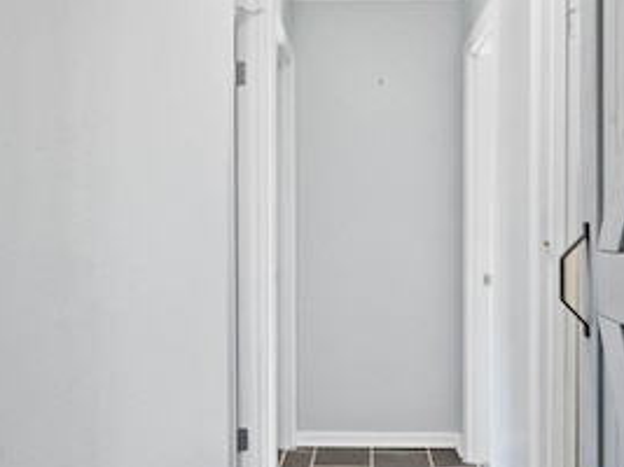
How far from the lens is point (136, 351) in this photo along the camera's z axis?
162 centimetres

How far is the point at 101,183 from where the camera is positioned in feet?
4.58

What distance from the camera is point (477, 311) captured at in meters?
4.32

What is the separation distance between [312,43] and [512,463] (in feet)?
8.55

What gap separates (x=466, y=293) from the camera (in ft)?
14.6

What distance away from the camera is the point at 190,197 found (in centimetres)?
210

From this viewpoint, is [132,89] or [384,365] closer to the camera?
[132,89]

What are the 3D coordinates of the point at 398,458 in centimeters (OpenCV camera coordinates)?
(46, 117, 447)

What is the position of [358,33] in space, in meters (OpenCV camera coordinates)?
(0.26, -1.10, 4.65)

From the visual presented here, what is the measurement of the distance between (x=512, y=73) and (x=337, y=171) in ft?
5.95

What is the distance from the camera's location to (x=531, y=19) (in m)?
2.58

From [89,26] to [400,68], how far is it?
3.44m

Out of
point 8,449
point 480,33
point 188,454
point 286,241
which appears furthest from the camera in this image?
point 286,241

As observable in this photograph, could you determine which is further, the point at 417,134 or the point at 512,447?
the point at 417,134

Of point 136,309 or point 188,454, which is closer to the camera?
point 136,309

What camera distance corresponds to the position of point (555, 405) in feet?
8.21

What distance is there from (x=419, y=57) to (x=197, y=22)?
8.67ft

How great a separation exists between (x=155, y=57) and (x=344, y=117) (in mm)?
2985

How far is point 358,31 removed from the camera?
4650 mm

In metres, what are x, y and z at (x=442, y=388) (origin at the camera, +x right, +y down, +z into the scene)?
(0.72, 0.85, 4.64)

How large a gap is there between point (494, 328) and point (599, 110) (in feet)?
7.57

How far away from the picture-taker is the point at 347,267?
4.71 metres

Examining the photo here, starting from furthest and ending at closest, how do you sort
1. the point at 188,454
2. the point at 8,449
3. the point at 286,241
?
the point at 286,241, the point at 188,454, the point at 8,449
